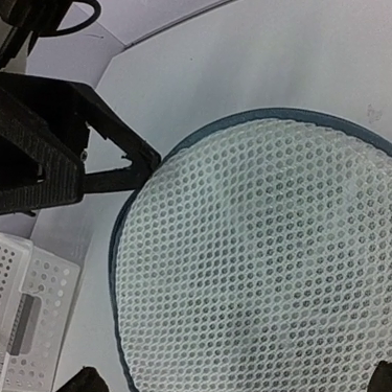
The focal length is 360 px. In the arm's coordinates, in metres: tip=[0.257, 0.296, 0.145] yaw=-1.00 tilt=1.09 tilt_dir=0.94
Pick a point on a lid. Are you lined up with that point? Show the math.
Lid: pixel (288, 281)
Spot straight below the gripper: (306, 386)
Offset right in the picture ~ -0.001 m
Offset up in the picture ~ 0.042 m
Picture right, in the arm's axes = (cos(yaw), sin(yaw)) = (cos(-1.00), sin(-1.00)) = (0.540, -0.841)
Picture up, in the arm's axes = (-sin(yaw), cos(yaw)) = (0.841, 0.540)
Move = offset right * picture right + offset up * picture up = -0.001 * (0.540, -0.841) + 0.042 * (0.841, 0.540) = (0.035, 0.024) m
Goal = tip + move = (0.257, 0.296) + (0.035, 0.024) = (0.292, 0.320) m
Distance to move = sqrt(0.035**2 + 0.024**2) = 0.042 m
Lined up (within 0.02 m)? 0.042 >= 0.02, so no
